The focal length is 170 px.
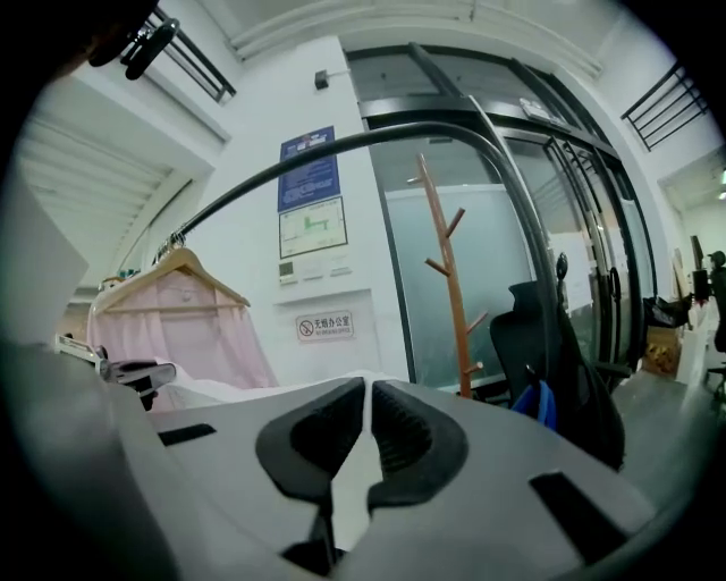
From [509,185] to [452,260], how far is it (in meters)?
0.28

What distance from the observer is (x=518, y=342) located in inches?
25.23

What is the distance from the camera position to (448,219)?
0.95 m

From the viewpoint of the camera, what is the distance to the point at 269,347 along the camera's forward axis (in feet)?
2.33

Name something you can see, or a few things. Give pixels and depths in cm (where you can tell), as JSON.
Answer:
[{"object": "black chair", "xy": [562, 364]}, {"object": "wooden coat stand", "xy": [448, 272], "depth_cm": 45.7}, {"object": "rail", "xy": [339, 149], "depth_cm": 23.6}]

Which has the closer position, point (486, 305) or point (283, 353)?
point (283, 353)

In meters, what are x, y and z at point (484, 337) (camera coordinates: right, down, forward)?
(0.701, 0.265, 0.899)

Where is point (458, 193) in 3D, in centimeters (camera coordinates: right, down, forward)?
(58.5, -64.8, 94.2)

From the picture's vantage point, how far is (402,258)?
3.164ft

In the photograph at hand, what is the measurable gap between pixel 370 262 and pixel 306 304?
12.31 inches

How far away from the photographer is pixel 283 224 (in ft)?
2.22

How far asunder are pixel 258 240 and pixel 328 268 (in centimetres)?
39.4

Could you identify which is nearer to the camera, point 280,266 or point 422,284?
point 280,266

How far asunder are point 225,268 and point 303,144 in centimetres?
75.2

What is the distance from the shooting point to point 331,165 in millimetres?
653

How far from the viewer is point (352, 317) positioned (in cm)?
66.1

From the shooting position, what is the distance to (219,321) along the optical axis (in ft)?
1.33

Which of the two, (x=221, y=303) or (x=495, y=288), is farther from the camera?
(x=495, y=288)
